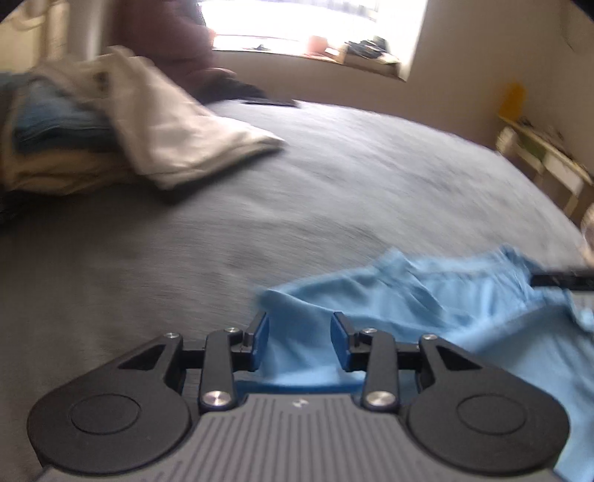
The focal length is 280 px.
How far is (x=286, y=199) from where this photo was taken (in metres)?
0.307

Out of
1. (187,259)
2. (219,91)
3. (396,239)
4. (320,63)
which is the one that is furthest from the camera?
(320,63)

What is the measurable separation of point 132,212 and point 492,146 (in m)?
2.063

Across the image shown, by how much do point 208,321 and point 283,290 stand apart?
5.9cm

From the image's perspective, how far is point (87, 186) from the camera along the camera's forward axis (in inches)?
10.13

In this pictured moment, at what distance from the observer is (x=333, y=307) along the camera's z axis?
0.667 feet

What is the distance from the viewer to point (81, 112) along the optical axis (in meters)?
0.222

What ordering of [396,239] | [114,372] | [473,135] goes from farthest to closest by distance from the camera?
[473,135] → [396,239] → [114,372]

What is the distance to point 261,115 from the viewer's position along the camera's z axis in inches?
22.36

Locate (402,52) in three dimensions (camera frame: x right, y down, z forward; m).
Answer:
(0.617, -1.194, 1.239)

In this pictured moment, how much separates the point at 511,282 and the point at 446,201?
0.556ft

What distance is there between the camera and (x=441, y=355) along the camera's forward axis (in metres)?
0.082

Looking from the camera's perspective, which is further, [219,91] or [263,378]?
[219,91]

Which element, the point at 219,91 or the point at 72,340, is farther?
the point at 219,91

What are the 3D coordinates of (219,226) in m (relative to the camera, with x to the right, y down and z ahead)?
(-0.074, -0.026, 0.256)

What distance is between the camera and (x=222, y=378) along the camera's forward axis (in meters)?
0.069

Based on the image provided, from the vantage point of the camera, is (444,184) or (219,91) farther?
(219,91)

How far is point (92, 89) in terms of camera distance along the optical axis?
255mm

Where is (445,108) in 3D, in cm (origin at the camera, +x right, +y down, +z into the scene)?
(90.1, -88.6, 135.3)

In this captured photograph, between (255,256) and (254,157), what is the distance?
20.7 centimetres

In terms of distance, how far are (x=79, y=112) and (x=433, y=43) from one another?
5.566 feet

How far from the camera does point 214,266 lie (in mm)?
218

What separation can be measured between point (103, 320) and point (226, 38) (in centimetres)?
211.5
